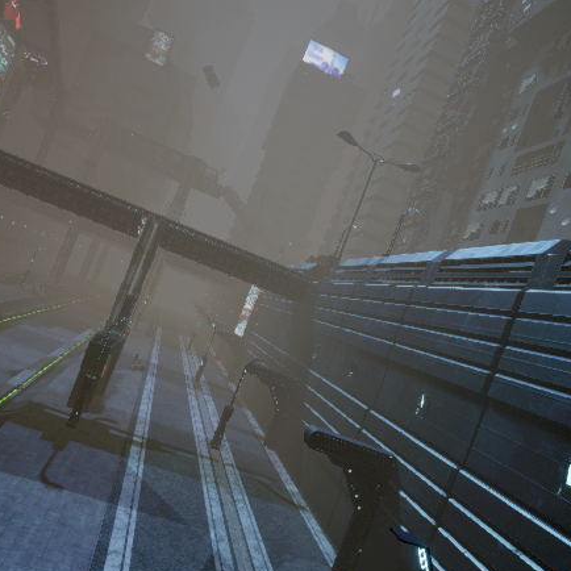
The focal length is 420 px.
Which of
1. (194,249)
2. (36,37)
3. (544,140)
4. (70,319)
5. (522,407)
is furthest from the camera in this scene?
(36,37)

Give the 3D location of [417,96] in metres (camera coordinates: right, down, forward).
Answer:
(19.87, -29.13, 68.60)

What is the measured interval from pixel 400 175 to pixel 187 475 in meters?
59.7

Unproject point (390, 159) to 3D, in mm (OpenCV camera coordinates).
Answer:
(15777, -19536, 68486)

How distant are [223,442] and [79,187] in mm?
20044

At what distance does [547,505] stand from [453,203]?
39.7m

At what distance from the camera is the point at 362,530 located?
1623 cm

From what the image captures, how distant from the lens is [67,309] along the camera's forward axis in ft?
180

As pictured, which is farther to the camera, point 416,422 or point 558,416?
point 416,422

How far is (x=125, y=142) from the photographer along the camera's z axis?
73650mm

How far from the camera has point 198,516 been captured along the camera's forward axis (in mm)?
15811

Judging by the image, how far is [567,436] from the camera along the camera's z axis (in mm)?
11485

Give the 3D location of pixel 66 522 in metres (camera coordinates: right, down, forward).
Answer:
(-6.79, 7.34, 12.14)

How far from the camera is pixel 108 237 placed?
61566 millimetres

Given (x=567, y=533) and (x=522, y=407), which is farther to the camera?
(x=522, y=407)

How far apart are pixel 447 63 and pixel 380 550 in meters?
74.5

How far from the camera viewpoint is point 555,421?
38.3 feet

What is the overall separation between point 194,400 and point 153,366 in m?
7.83

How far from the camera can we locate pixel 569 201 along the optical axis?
33.4 meters

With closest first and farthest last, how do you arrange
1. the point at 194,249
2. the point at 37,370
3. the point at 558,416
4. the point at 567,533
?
the point at 567,533
the point at 558,416
the point at 37,370
the point at 194,249

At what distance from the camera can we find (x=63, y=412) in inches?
778

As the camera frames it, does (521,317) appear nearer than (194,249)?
Yes

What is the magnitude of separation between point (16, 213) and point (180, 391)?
57.4m
